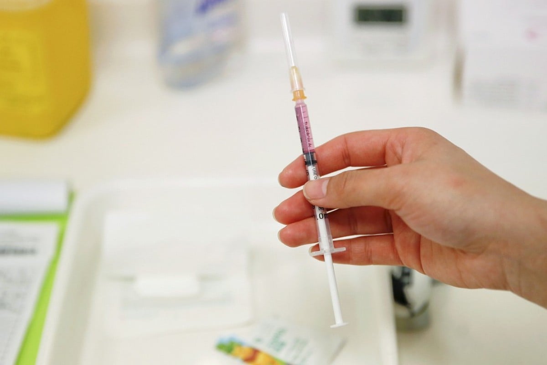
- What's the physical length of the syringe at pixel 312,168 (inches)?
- 6in
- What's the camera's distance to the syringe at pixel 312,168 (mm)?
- 474mm
